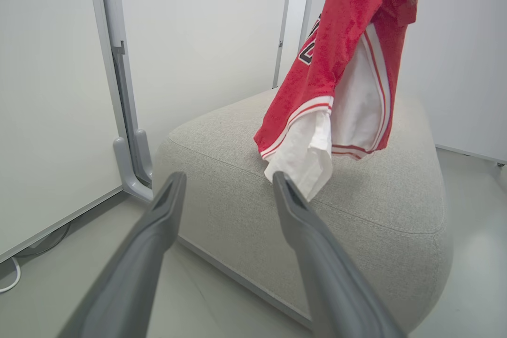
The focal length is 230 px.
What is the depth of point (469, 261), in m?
0.62
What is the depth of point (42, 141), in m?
0.51
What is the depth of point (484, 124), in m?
1.07
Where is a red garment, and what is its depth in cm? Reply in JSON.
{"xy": [366, 19], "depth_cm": 21.3}
